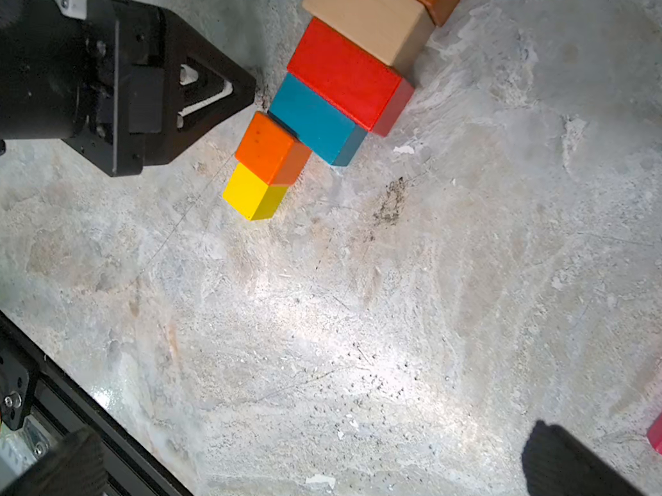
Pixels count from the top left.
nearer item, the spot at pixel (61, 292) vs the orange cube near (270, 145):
The orange cube near (270, 145).
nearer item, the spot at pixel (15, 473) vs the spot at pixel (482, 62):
The spot at pixel (482, 62).
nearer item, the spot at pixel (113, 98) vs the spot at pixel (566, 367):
The spot at pixel (113, 98).
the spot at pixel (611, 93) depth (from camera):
20.5cm.
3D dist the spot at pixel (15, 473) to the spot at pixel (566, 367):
46.6cm.
